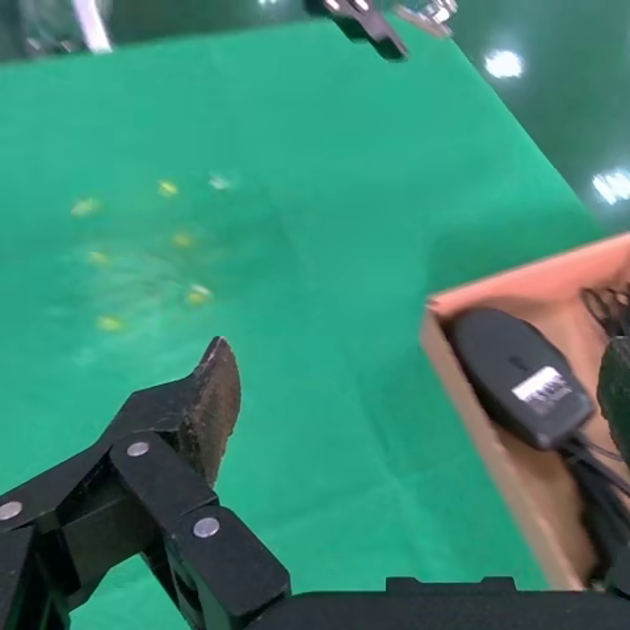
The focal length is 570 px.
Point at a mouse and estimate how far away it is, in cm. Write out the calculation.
Location: (517, 374)
Opposite edges: (480, 308), (562, 444)
Size in the image = sqrt((562 - 480)^2 + (444 - 308)^2) = 159 px
True size ≈ 10.0 cm
Distance from the camera = focal length * true size / size in the image = 570 * 10.0 / 159 = 35.8 cm
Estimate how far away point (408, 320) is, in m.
0.430
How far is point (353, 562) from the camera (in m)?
0.329
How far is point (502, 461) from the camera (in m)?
0.336
